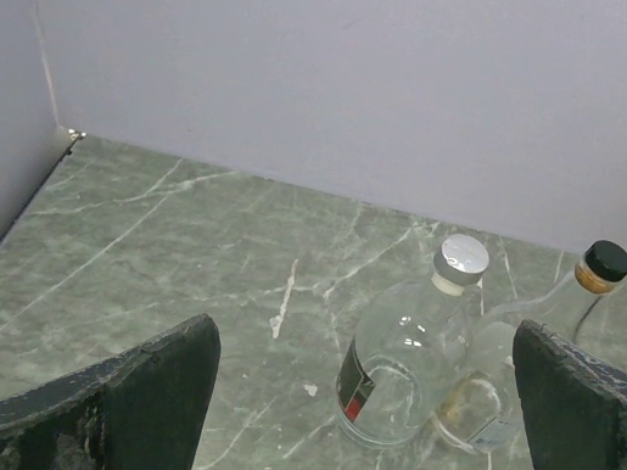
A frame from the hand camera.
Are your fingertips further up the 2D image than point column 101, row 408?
yes
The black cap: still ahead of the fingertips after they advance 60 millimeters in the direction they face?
yes
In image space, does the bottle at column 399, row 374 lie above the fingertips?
no
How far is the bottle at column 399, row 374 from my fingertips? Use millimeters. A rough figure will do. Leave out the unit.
256
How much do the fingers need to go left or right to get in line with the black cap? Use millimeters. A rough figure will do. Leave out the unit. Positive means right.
147
